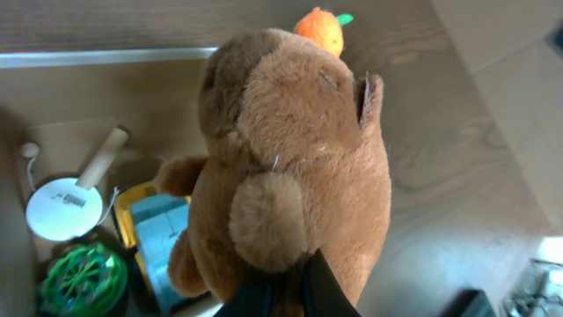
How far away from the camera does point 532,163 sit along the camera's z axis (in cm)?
62.5

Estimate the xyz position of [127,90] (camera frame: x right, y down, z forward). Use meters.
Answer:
(-0.133, -0.059, 0.242)

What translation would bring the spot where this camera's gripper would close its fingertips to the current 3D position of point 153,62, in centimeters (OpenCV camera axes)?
(-9.8, -10.7, 12.1)

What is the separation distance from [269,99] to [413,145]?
0.454 metres

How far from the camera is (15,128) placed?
0.235 m

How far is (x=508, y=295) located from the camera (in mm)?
487

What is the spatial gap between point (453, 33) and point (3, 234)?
0.832 meters

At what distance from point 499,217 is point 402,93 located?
1.005 ft

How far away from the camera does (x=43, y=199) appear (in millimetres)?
225

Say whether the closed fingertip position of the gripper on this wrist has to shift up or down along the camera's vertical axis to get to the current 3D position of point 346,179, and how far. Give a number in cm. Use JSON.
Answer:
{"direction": "up", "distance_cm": 2.7}

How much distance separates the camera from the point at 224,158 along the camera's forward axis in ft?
0.297

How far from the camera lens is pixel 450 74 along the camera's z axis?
619 mm

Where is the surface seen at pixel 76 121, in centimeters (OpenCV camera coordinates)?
(-19.1, -3.5, 26.0)

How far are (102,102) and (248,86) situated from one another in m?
0.218

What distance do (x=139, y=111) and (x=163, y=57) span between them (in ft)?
0.298

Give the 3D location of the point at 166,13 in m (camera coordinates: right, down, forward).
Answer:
(-0.140, -0.173, 0.337)

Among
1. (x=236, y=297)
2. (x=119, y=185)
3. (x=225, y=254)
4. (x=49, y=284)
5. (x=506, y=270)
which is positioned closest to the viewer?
(x=236, y=297)

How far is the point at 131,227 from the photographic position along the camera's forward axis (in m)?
0.203

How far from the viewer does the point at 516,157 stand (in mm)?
643

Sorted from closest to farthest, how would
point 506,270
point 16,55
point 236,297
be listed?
1. point 236,297
2. point 16,55
3. point 506,270

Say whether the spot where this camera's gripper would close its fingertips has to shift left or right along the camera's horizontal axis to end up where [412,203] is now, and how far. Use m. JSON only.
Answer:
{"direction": "right", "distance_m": 0.199}

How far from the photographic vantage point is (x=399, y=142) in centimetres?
46.7

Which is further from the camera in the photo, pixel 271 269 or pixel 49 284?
pixel 49 284

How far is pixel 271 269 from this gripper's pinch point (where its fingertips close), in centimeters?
2.3

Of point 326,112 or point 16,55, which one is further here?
point 16,55

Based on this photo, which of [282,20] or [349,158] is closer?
[349,158]

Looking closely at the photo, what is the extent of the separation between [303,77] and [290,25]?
0.381 metres
